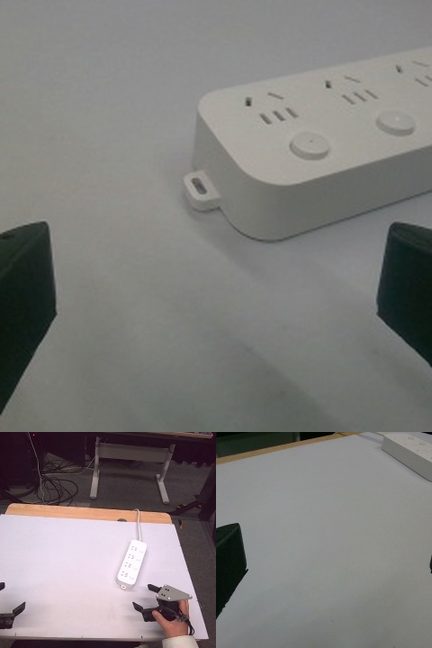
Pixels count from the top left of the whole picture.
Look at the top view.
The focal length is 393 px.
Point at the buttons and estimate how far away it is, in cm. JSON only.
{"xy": [312, 146], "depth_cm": 14.6}
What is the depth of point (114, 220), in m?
0.166
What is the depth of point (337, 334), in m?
0.133
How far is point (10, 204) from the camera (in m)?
0.172
